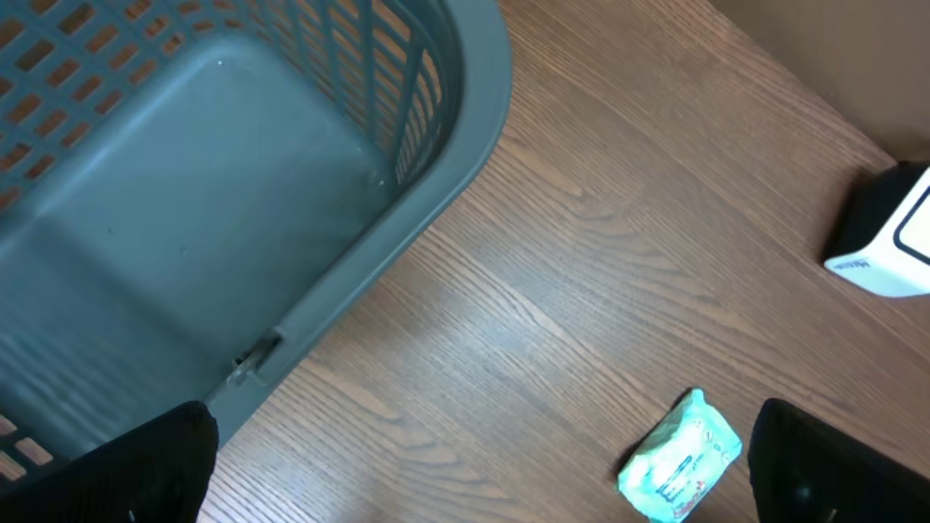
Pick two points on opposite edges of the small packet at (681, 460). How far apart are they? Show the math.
Actual span ≈ 7.4 cm
Opposite edges: (650, 433), (711, 486)
Span in the image = √((711 − 650)² + (486 − 433)²) = 81 px
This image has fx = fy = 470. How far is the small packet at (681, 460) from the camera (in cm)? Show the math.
Depth = focal length × actual span / span in the image = 470 × 7.4 / 81 = 42.9 cm
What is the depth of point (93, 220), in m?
0.421
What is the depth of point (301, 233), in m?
0.441
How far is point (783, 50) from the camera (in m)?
0.507
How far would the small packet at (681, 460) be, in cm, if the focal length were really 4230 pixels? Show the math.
Depth = focal length × actual span / span in the image = 4230 × 7.4 / 81 = 386.4 cm
